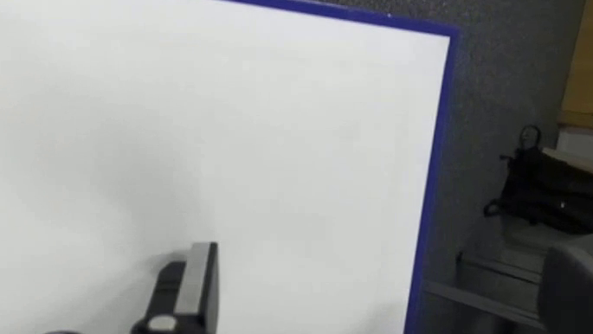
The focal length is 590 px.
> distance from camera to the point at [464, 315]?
2.84 m.
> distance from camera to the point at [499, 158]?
2.82 m.
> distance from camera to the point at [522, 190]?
2.94 m.
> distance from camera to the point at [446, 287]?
1.96 m.
